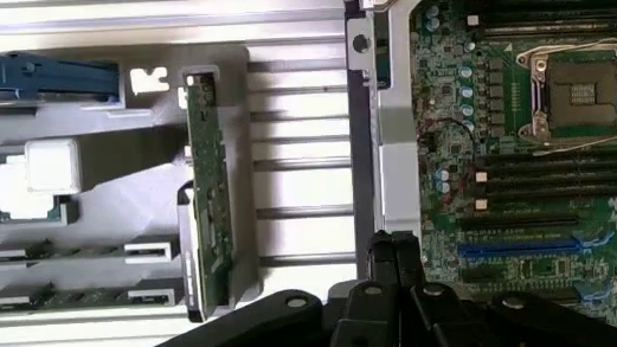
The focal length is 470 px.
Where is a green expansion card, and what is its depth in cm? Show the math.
Position in the image: (205, 199)
Endpoints: (193, 74), (212, 313)
Size in the image = √((212 − 193)² + (313 − 74)²) = 240 px
Actual size ≈ 16.2 cm
Distance from the camera = focal length × actual size / size in the image = 470 × 16.2 / 240 = 31.7 cm
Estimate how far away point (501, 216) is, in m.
0.360
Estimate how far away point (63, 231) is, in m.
0.368
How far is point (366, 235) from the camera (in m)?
0.363
